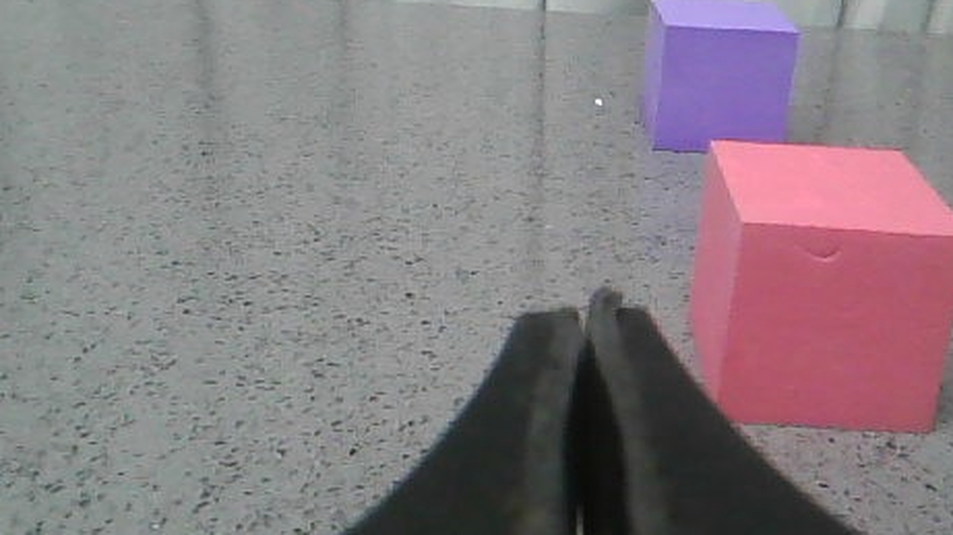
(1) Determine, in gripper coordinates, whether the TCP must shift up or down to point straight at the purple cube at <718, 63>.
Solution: Move the gripper down.
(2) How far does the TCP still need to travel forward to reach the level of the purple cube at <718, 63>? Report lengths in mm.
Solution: The purple cube at <718, 63> is 345 millimetres ahead.
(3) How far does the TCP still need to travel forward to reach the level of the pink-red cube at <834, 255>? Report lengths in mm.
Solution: The pink-red cube at <834, 255> is 138 millimetres ahead.
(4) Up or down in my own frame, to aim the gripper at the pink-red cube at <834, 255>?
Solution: Move the gripper down.
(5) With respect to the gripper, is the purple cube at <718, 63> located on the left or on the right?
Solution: Hmm, right.
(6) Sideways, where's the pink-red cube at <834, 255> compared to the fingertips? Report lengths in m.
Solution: 0.068 metres to the right, approximately.
